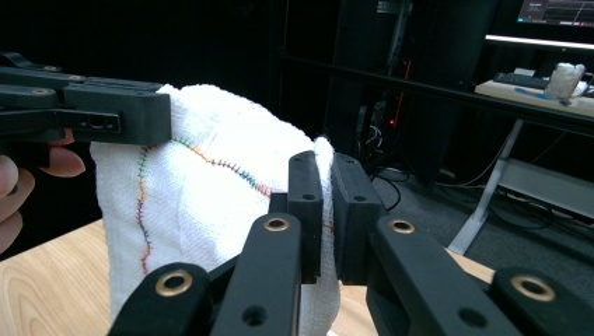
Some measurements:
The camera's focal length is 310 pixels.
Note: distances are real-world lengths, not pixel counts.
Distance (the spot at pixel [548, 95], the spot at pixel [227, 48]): 1207 mm
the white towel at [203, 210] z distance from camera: 115 mm
